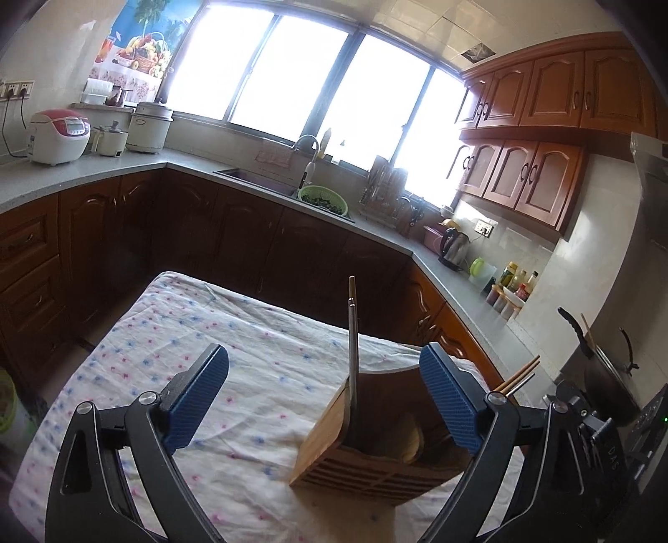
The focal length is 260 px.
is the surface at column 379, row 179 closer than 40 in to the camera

no

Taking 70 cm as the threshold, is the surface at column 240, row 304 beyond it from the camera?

no

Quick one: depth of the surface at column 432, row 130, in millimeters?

1740 mm

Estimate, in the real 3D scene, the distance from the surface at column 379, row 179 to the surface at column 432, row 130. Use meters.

0.791 m

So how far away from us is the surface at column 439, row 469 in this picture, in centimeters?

17.1 cm

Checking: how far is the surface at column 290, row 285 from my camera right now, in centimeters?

143.1 cm

